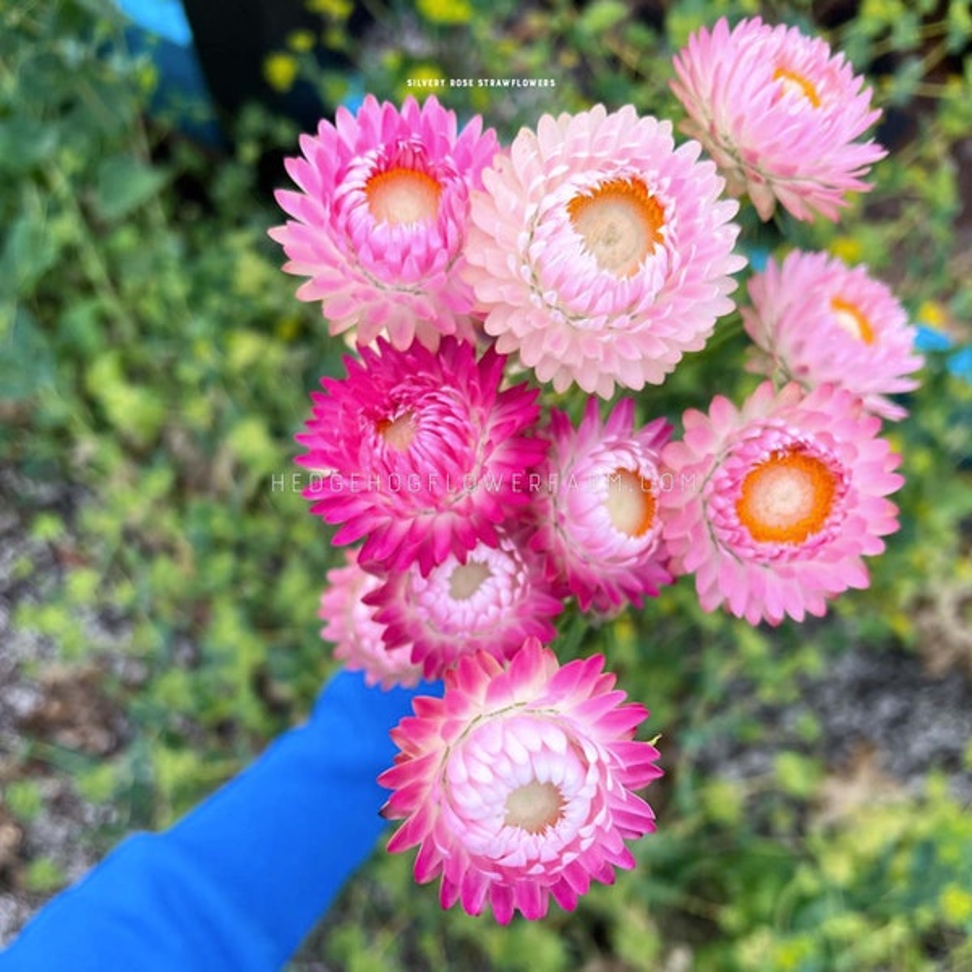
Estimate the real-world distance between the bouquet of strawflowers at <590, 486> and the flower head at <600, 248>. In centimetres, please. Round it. about 5 cm
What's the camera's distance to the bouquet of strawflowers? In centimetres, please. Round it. about 29 cm
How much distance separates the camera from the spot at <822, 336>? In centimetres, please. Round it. about 31 cm
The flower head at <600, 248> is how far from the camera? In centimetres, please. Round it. about 28 cm
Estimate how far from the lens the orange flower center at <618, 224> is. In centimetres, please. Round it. about 28 cm
